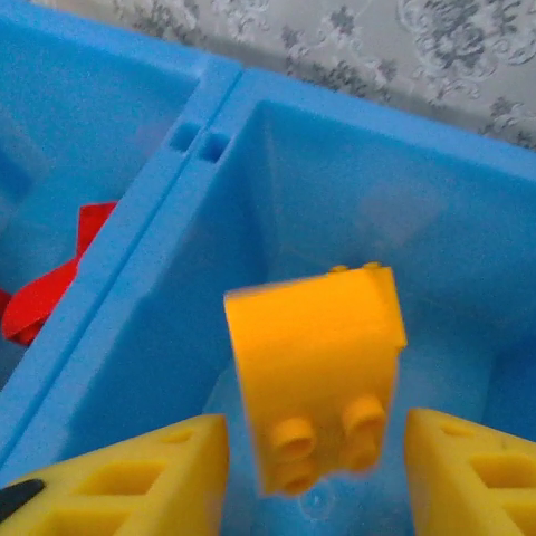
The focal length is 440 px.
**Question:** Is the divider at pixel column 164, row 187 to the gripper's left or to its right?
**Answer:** left

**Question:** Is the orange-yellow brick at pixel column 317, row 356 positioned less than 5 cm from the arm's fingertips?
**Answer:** yes

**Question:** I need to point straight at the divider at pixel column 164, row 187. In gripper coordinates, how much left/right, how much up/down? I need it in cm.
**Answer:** left by 4.5, up by 3.8

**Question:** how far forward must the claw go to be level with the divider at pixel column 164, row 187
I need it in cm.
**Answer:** 6.0

